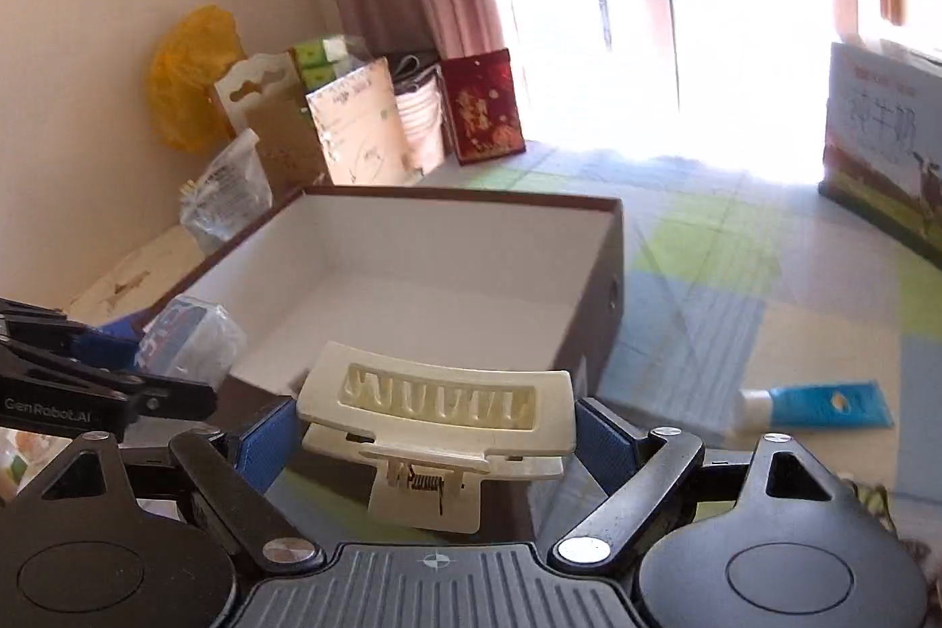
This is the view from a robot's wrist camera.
- How wide is the red snack packet at (483, 117) from the gripper's point of view (inches)? Digits only.
= 3.8
- Of the two, the box at (461, 278) and the red snack packet at (483, 117), which is closest to the camera?
= box
